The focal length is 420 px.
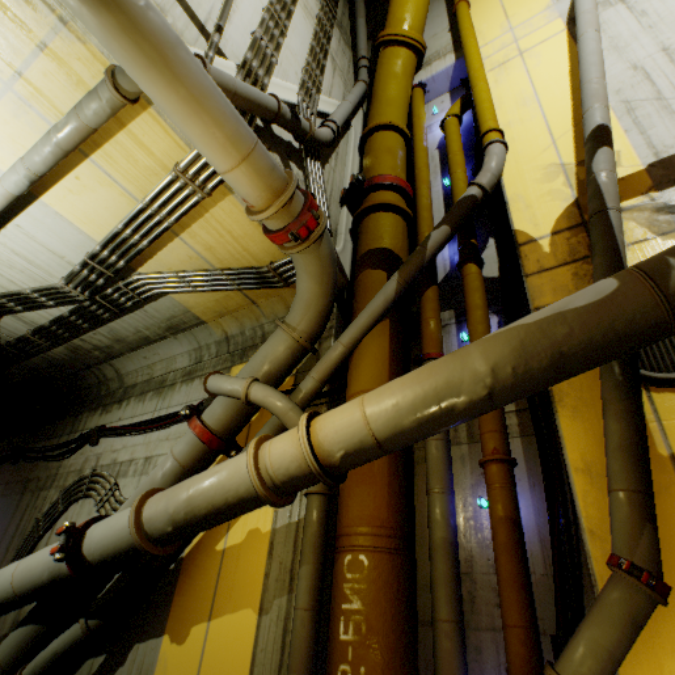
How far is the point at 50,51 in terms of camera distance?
3710 millimetres

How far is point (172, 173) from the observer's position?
4.44 metres

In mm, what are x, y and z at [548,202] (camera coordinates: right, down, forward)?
(2415, -1538, 4883)

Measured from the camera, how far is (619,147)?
4764 millimetres

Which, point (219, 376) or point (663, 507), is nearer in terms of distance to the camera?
point (663, 507)

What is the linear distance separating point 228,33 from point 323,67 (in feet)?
8.42

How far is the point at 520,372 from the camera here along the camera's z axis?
275 centimetres

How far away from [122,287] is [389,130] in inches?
202

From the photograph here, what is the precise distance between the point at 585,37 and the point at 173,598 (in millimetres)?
8254

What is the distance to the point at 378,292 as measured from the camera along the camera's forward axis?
5.02 m

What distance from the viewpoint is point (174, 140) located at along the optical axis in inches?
169

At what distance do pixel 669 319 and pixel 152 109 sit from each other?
178 inches

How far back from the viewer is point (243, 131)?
148 inches

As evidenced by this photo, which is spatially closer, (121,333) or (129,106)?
(129,106)

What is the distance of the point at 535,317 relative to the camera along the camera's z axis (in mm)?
2833

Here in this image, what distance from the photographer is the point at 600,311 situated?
2605 millimetres

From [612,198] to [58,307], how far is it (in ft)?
25.1

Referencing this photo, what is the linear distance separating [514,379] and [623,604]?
1.42m

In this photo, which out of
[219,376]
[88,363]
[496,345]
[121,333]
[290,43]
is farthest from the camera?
[88,363]

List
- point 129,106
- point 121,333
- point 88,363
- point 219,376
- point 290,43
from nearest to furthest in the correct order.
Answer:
point 129,106 < point 219,376 < point 290,43 < point 121,333 < point 88,363

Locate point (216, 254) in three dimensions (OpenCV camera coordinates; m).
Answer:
(-1.59, -1.08, 5.55)

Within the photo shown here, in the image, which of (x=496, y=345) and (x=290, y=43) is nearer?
(x=496, y=345)

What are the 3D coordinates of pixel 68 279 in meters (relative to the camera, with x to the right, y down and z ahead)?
(-3.83, -0.81, 5.95)
